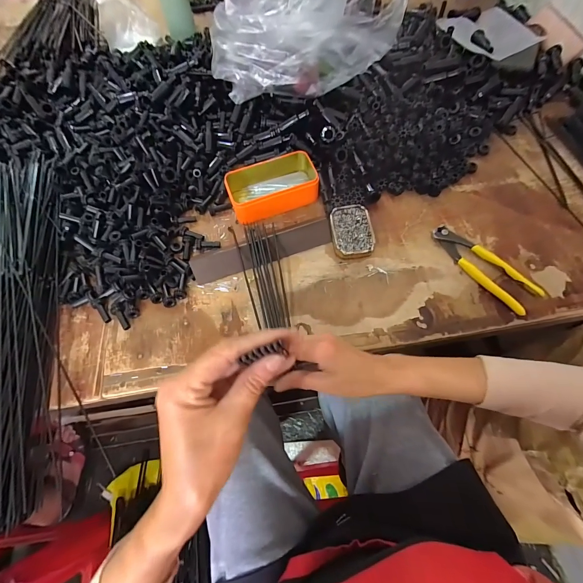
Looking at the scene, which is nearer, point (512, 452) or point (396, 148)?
point (396, 148)

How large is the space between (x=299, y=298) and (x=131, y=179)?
329 mm

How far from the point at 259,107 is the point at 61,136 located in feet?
1.209

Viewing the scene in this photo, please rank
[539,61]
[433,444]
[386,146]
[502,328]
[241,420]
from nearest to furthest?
1. [241,420]
2. [502,328]
3. [433,444]
4. [386,146]
5. [539,61]

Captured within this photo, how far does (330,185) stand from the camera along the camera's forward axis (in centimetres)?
51.8

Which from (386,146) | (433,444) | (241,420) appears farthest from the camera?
(386,146)

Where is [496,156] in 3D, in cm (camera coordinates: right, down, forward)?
(35.0, -23.1, 52.8)

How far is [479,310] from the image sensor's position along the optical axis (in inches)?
16.83

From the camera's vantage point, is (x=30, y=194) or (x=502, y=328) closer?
(x=502, y=328)

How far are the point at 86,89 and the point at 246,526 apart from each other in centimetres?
83.5

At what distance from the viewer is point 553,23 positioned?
1.924 feet

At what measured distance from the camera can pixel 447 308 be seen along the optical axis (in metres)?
0.433

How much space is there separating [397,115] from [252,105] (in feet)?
0.872

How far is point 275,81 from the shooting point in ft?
1.667

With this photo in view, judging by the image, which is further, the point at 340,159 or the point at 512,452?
the point at 512,452

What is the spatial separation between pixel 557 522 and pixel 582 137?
31.10 inches

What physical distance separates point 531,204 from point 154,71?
72.4 cm

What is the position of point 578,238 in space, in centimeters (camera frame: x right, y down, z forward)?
(42.2, -7.8, 45.4)

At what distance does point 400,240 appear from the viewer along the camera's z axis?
0.481m

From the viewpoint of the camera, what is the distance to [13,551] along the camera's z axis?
3.049 feet

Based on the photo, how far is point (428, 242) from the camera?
1.552 feet

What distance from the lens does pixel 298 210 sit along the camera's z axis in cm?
51.6

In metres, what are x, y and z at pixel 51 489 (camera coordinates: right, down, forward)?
(-0.622, 0.514, 0.799)
